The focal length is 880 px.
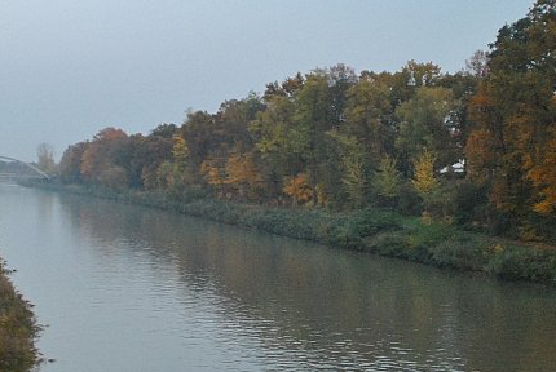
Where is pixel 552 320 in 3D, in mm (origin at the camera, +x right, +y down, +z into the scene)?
(9193, 4475, 30705)

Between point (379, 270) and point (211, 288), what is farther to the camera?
point (379, 270)

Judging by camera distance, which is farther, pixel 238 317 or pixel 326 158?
pixel 326 158

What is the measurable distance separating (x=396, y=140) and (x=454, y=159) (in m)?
4.45

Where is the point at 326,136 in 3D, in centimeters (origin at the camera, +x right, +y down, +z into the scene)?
(359, -379, 6626)

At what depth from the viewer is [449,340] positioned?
27.6 meters

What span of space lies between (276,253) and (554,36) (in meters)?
19.7

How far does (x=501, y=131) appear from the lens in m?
46.6

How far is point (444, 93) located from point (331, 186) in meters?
11.0

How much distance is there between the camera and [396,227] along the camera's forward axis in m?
52.6

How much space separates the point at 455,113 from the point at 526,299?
24.5 m

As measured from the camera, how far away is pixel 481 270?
138 feet

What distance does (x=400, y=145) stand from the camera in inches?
2308

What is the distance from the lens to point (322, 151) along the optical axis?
67.8m

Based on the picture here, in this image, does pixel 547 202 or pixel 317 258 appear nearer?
pixel 547 202

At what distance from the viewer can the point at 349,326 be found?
29490mm

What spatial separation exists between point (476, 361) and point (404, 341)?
282 centimetres

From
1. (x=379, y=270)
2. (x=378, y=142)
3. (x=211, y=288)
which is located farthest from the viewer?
(x=378, y=142)

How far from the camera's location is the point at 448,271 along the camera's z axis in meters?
43.4

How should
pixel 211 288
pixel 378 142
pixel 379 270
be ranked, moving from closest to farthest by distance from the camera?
pixel 211 288 < pixel 379 270 < pixel 378 142

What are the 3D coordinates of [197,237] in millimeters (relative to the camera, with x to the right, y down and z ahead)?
(-5691, 3512, 61755)

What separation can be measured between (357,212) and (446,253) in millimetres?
13829

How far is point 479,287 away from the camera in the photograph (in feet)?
126
